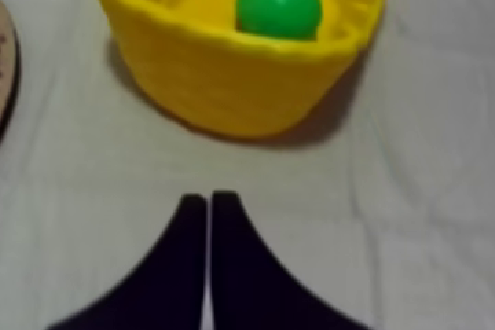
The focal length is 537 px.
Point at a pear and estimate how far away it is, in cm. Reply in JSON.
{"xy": [278, 5], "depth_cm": 36.4}
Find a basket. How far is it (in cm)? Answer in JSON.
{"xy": [207, 76], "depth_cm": 31.0}
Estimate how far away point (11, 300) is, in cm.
28.0
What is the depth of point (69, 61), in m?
0.400
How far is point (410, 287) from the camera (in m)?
0.305
